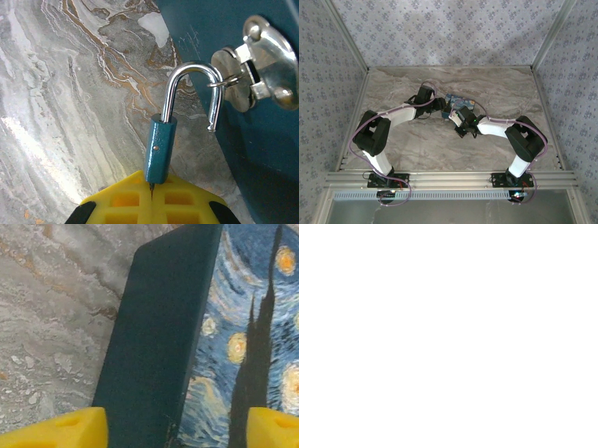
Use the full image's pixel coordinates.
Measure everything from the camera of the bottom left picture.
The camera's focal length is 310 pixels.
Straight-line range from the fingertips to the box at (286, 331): 6.7 cm.
